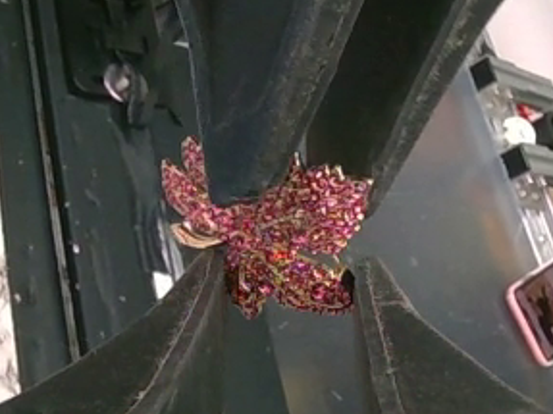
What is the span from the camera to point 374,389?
8.4 cm

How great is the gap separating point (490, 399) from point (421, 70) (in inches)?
2.20

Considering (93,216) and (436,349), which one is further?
(93,216)

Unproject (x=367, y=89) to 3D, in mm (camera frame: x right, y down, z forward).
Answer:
(15, -20, 125)

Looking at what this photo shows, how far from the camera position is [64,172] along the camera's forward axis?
0.429 metres

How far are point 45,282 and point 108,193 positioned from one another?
6.9 cm

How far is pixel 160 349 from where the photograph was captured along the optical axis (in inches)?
3.83

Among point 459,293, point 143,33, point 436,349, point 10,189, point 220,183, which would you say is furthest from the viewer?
point 459,293

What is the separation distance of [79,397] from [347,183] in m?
0.061

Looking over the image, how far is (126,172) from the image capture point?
0.457 m

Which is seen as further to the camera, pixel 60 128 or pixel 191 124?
pixel 191 124

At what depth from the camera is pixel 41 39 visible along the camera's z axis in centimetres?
45.3

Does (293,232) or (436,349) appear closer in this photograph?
(436,349)

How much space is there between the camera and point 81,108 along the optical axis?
454 mm

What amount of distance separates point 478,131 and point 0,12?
1.667 feet

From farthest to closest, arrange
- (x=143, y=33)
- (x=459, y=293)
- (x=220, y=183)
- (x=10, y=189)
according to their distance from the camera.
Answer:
1. (x=459, y=293)
2. (x=143, y=33)
3. (x=10, y=189)
4. (x=220, y=183)

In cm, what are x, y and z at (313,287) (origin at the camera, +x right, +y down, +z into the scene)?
(0.7, 1.4, 13.7)

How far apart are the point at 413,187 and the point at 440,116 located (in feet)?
0.392

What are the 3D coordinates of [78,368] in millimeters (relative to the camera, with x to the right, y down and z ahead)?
(-23, 19, 91)

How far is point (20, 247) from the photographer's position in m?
0.394

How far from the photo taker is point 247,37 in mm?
115

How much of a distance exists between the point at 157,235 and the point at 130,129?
7.0 centimetres

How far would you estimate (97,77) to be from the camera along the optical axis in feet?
1.524
